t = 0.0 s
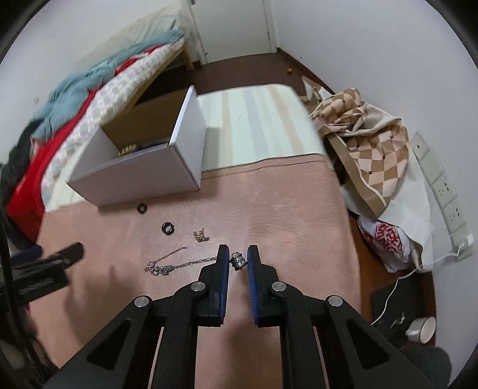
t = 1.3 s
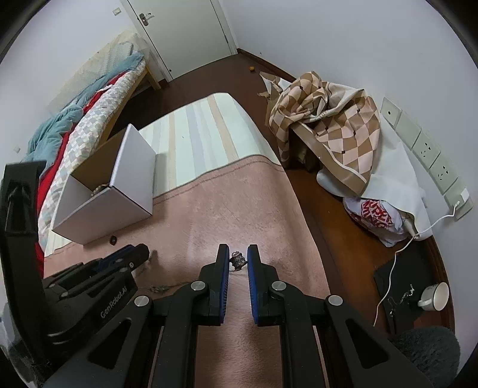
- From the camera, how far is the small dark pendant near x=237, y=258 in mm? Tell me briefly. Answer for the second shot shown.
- Maybe 127 mm.
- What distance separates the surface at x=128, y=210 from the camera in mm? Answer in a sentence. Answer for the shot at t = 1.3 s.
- Its depth is about 192 mm.
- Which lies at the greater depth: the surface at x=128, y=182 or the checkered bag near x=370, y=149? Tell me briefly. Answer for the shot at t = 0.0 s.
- Farther: the checkered bag near x=370, y=149
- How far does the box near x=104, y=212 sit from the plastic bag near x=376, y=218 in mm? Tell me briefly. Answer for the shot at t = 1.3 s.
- Somewhere around 555 mm.
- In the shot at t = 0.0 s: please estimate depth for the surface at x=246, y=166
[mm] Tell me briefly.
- Somewhere near 207 mm.
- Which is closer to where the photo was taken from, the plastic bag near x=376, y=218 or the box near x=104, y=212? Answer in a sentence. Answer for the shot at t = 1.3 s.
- The box sits closer.
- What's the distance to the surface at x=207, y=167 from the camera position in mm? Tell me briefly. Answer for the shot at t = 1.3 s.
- 223 mm, roughly.
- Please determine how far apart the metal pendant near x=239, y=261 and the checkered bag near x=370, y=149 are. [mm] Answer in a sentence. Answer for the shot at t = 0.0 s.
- It's about 614 mm.
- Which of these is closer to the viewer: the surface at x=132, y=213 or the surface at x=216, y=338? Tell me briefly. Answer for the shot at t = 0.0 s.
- The surface at x=216, y=338, by the look of it.
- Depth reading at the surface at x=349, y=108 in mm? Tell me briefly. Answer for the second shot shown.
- Roughly 458 mm.
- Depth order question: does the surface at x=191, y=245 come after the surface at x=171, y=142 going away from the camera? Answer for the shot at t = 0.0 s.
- yes
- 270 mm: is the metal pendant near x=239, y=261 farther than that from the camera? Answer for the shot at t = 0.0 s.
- no
